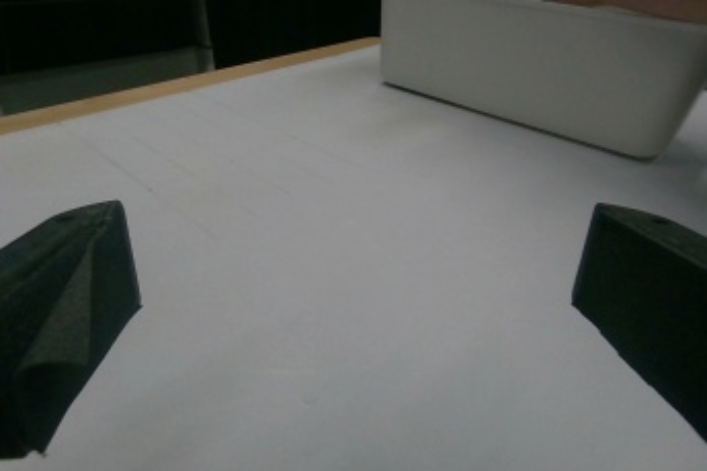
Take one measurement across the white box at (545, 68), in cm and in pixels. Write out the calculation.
Real size ≈ 25.7 cm
Edges: (381, 39), (698, 96)
Apparent size = √((698 − 381)² + (96 − 39)²) = 322 px
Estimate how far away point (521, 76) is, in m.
0.36
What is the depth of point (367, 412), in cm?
16.1
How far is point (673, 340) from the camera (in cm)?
7.3
